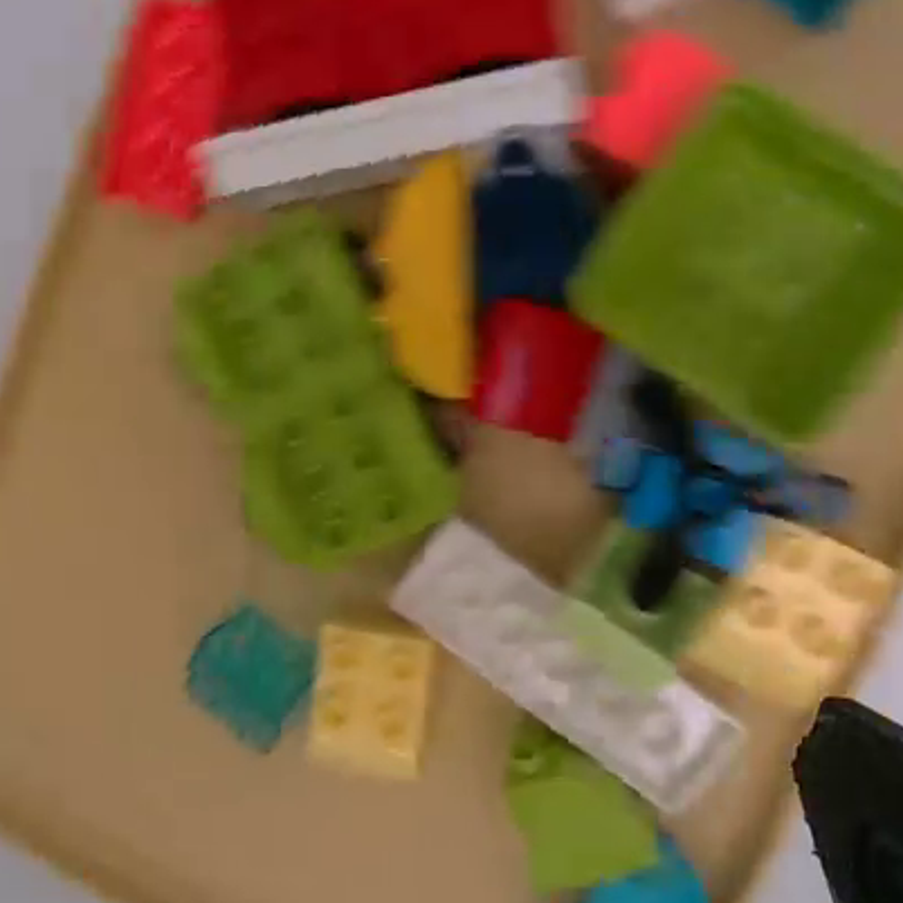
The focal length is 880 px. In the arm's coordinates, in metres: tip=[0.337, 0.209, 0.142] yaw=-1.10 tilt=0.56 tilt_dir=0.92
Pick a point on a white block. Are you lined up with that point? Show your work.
White block: pixel (569, 663)
Going straight down, the gripper lands at: (523, 573)
Gap right in the image ≈ 0.013 m
Gap up in the image ≈ -0.026 m
Image right, in the arm's axes = (cos(yaw), sin(yaw)) = (cos(-1.10), sin(-1.10)) = (0.454, -0.891)
Image up, in the arm's axes = (-sin(yaw), cos(yaw)) = (0.891, 0.454)
Move = gap right · image right + gap up · image up = 0.013 · (0.454, -0.891) + (-0.026) · (0.891, 0.454) = (-0.017, -0.023) m
Goal = tip + move = (0.337, 0.209) + (-0.017, -0.023) = (0.320, 0.186) m
Length of the move = √((-0.017)² + (-0.023)²) = 0.029 m
Lined up (within 0.02 m)? 0.029 ≥ 0.02, so no
